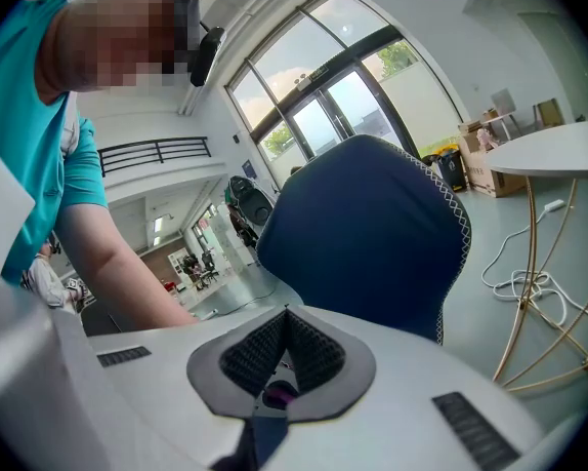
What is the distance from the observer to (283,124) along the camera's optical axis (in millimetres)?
2587

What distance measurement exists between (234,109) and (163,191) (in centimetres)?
235.1

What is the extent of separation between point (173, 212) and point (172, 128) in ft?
8.318

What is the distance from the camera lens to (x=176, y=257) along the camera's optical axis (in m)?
5.288

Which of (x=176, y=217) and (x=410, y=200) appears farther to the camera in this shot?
(x=176, y=217)

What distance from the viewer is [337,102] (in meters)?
1.998

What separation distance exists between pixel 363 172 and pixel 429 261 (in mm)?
176

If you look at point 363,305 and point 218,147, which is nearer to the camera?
point 363,305

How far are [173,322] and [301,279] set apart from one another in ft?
0.983

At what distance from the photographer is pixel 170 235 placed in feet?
17.359

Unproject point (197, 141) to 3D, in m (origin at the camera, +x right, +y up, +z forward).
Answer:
(-2.383, 2.316, 3.024)

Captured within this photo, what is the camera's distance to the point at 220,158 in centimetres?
324.4

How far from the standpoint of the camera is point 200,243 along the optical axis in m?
5.492

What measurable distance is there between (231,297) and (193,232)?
4.705 meters

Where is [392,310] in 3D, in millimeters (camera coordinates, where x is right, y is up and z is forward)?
(193, -147, 258)

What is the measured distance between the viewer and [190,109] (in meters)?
2.768

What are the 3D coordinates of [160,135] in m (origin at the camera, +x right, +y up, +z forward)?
(-2.954, 2.180, 2.343)

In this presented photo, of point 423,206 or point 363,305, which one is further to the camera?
point 363,305

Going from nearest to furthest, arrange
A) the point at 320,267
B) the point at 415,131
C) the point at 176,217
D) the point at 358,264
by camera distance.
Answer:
1. the point at 358,264
2. the point at 320,267
3. the point at 415,131
4. the point at 176,217

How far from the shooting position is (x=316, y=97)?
2.090m

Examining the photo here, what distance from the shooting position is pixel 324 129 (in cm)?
231.6

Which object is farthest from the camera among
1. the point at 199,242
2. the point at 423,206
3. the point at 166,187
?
the point at 199,242

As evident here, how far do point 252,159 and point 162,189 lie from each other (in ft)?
6.245
